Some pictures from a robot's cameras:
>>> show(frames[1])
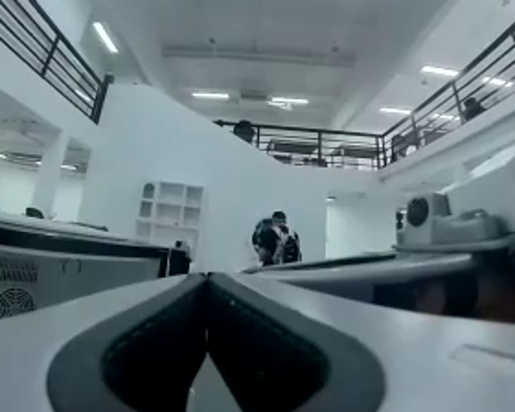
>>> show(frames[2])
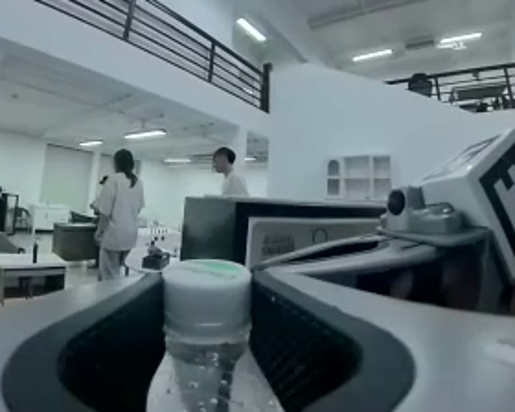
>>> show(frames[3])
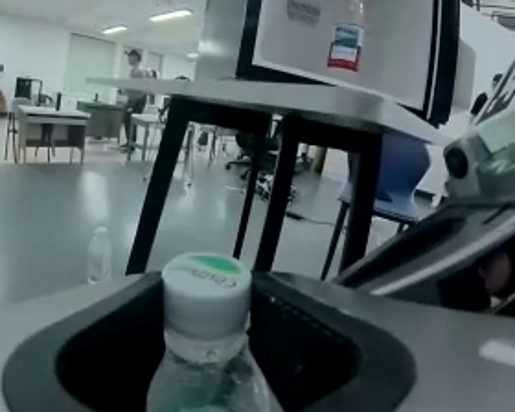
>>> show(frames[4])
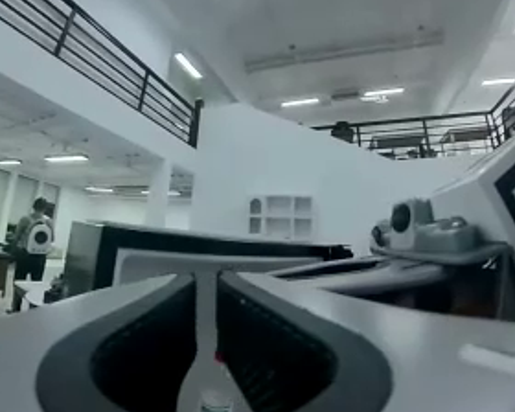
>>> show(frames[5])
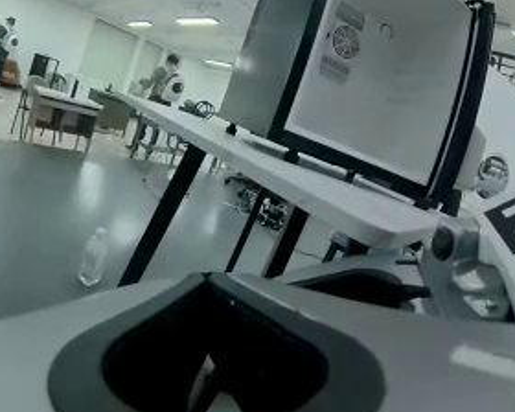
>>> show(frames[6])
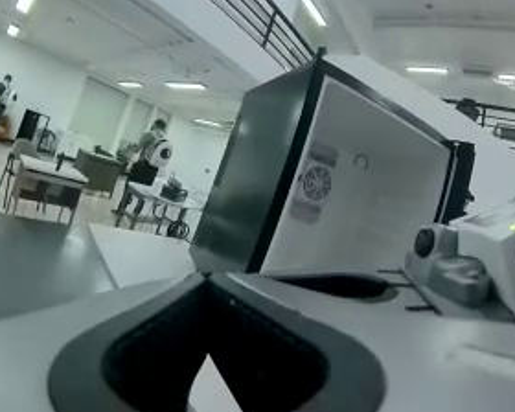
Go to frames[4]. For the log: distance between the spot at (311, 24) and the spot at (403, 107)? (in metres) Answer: 4.73
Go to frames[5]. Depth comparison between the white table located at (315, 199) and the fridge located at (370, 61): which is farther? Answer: fridge
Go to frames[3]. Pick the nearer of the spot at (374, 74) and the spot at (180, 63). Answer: spot at (374, 74)
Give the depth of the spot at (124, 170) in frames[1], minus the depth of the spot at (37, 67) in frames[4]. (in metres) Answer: 2.25
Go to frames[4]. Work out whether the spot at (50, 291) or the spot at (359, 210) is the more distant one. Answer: spot at (359, 210)
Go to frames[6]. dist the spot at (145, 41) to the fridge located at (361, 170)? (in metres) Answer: 4.10
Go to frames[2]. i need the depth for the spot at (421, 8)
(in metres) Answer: 5.24
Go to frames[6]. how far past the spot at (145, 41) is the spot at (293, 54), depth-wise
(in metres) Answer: 0.99
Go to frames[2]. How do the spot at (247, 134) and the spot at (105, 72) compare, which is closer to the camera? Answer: spot at (105, 72)
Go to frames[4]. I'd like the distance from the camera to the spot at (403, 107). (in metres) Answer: 8.34
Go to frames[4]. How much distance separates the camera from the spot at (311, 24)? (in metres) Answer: 5.29
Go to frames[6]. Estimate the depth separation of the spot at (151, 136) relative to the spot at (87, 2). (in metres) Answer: 1.44
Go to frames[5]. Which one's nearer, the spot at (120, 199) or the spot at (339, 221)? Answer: spot at (339, 221)
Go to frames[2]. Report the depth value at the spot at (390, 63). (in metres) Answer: 7.37
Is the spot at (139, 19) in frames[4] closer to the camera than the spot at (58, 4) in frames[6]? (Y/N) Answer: N
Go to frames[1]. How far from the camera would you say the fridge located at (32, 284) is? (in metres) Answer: 0.46
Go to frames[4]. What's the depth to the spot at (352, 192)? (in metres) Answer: 4.13
